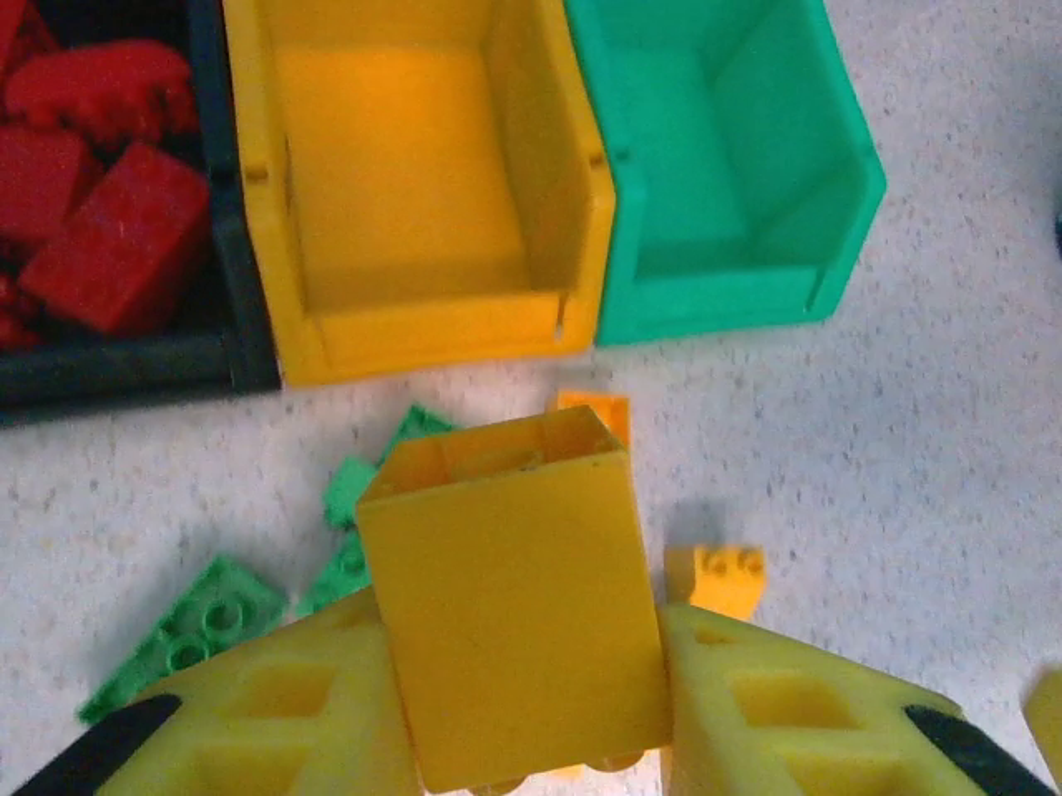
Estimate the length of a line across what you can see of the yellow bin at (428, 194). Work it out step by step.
Physical span ≈ 12.1 cm
Edges: (245, 195), (602, 150)
Apparent span = √((602 - 245)² + (195 - 150)²) = 360 px
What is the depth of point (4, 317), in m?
0.217
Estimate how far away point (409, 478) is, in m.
0.090
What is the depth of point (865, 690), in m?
0.064
